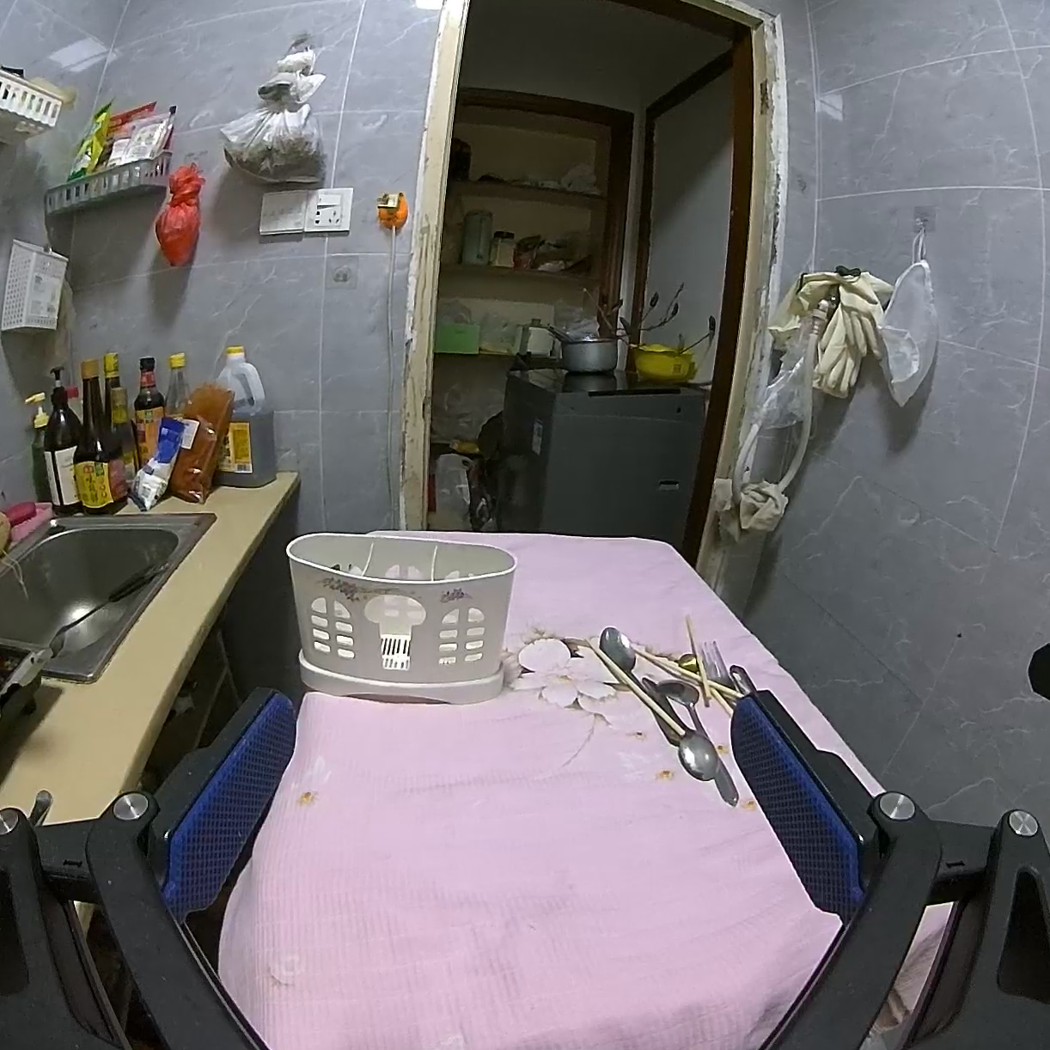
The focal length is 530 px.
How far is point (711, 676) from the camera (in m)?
0.503
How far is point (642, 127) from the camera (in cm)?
169.1
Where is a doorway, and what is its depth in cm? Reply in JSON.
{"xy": [662, 213], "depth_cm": 167.7}
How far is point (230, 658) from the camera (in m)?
1.089
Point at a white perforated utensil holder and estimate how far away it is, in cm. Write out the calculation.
Pixel: (395, 617)
Edges: (297, 610), (505, 625)
Apparent size = sqrt((505 - 297)^2 + (625 - 610)^2) = 209 px
Actual size: about 17.3 cm
Distance from the camera = focal length * actual size / apparent size = 530 * 17.3 / 209 = 43.9 cm
